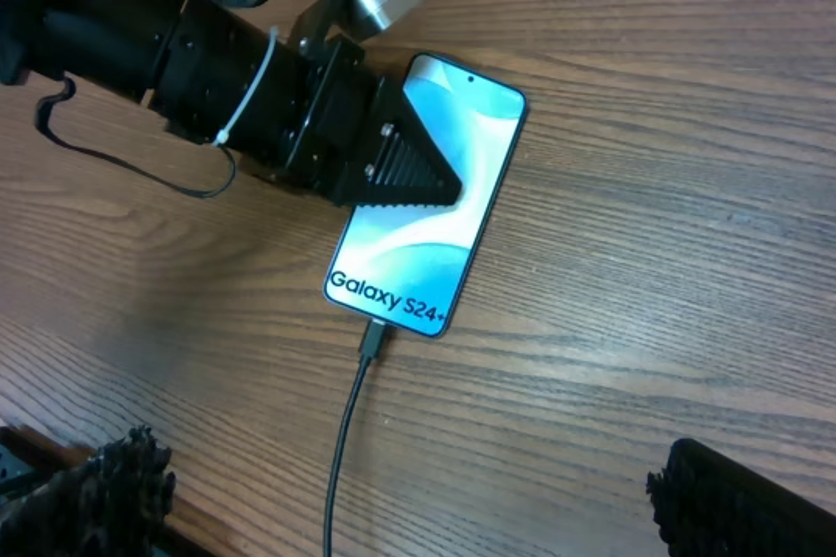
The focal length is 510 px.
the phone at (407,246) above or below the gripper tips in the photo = above
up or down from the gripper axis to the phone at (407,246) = down
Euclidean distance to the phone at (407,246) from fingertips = 21.9 cm
